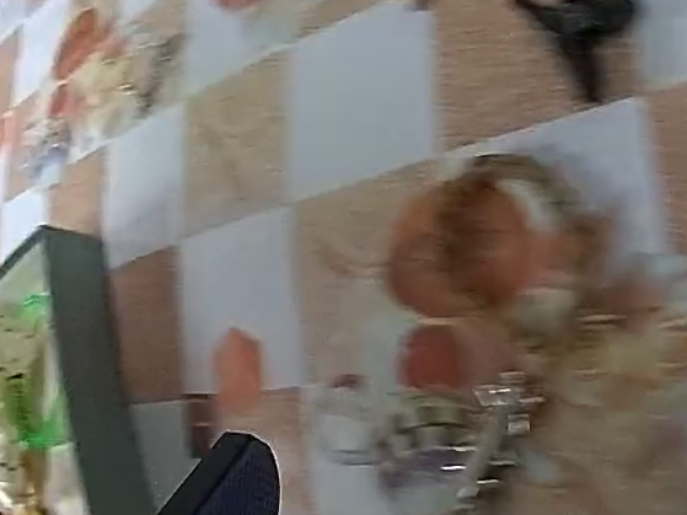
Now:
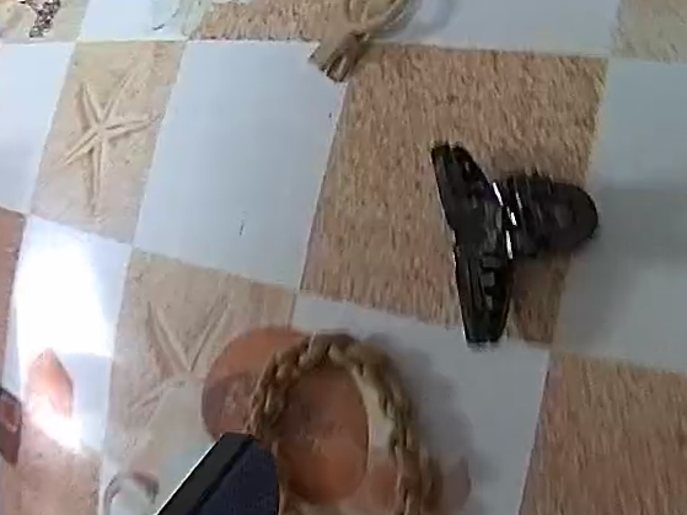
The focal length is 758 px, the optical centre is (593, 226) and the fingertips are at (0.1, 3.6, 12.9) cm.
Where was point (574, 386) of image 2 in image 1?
[667, 110]
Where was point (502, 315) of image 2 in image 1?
[599, 88]
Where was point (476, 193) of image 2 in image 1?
[553, 19]
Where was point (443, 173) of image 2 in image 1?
[524, 18]
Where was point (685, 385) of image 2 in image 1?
out of view
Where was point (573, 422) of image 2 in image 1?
[675, 133]
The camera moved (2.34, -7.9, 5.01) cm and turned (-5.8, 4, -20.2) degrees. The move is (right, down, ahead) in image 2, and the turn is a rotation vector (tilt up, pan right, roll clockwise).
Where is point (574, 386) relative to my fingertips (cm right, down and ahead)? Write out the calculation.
In image 1: (667, 110)
Lens distortion: small
Without the rotation = (667, 110) rotated by (5.8, -4, 20.2) degrees = (665, 57)
Shift in y = 57 - 386 = -329 px
Pixels from centre = 57 - 226 = -169 px
Depth = (focal length * move down - pixels from centre * move ahead) / shift = (758 * (-7.9) - (-169) * 5.01) / (-329) = (-5988.2 - (-846.69)) / (-329) = -5141.51 / (-329) = 15.6 cm
Right of the camera = (x - centre x) * depth / focal length = (574 - 593) * 15.6 / 758 = -0.4 cm
Down from the camera = (y - centre y) * depth / focal length = (386 - 226) * 15.6 / 758 = 3.3 cm
Offset = (right, down, depth) - fingertips = (-0.4, 3.3, 15.6) - (0.1, 3.6, 12.9) = (-0.5, -0.3, 2.7) cm
Between the fingers? no
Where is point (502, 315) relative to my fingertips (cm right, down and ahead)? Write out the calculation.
In image 1: (599, 88)
Lens distortion: small
Without the rotation = (599, 88) rotated by (5.8, -4, 20.2) degrees = (609, 10)
Shift in y = 10 - 315 = -305 px
Pixels from centre = 10 - 226 = -216 px
Depth = (focal length * move down - pixels from centre * move ahead) / shift = (758 * (-7.9) - (-216) * 5.01) / (-305) = (-5988.2 - (-1082.16)) / (-305) = -4906.04 / (-305) = 16.1 cm
Right of the camera = (x - centre x) * depth / focal length = (502 - 593) * 16.1 / 758 = -1.9 cm
Down from the camera = (y - centre y) * depth / focal length = (315 - 226) * 16.1 / 758 = 1.9 cm
Offset = (right, down, depth) - fingertips = (-1.9, 1.9, 16.1) - (0.1, 3.6, 12.9) = (-2.0, -1.7, 3.2) cm
Between the fingers? no
